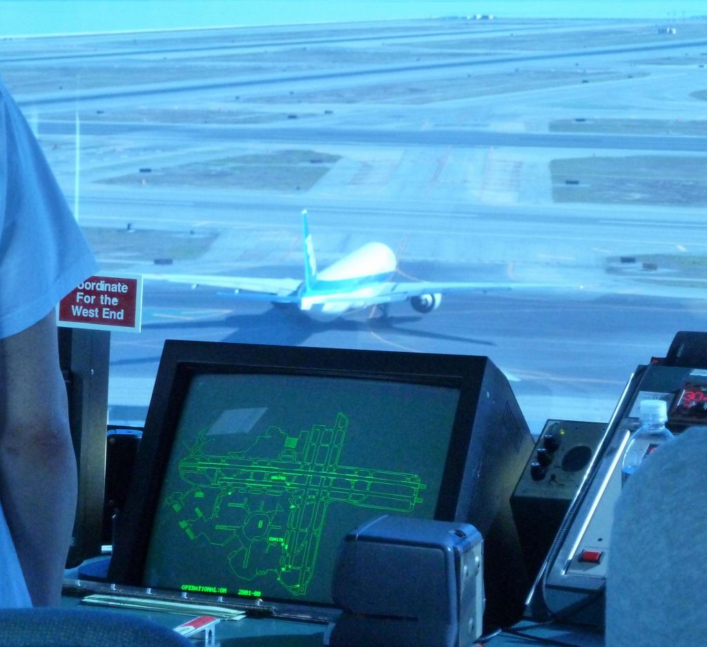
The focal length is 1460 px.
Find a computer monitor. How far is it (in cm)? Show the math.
Position in the image: (306, 462)
Edges: (126, 507), (516, 408)
Size in pixels = sqrt((516 - 126)^2 + (507 - 408)^2) = 402 px
Real size ≈ 58.5 cm
Distance = focal length * real size / size in pixels = 1460 * 58.5 / 402 = 212.5 cm
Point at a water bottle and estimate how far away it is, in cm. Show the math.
Position in the image: (645, 436)
Edges: (622, 485), (663, 401)
Size in pixels = sqrt((663 - 622)^2 + (485 - 401)^2) = 93 px
Real size ≈ 12.9 cm
Distance = focal length * real size / size in pixels = 1460 * 12.9 / 93 = 202.5 cm
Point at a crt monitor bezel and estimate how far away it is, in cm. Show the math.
Position in the image: (278, 362)
Edges: (137, 459), (485, 362)
Size in pixels = sqrt((485 - 137)^2 + (459 - 362)^2) = 361 px
Real size ≈ 52.9 cm
Distance = focal length * real size / size in pixels = 1460 * 52.9 / 361 = 213.9 cm
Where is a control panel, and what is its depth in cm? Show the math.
Position in the image: (553, 483)
Edges: (527, 571), (578, 421)
Size in pixels = sqrt((578 - 527)^2 + (571 - 421)^2) = 158 px
Real size ≈ 23.2 cm
Distance = focal length * real size / size in pixels = 1460 * 23.2 / 158 = 214.4 cm
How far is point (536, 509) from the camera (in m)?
2.099
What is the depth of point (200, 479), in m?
2.156
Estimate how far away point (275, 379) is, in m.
2.170
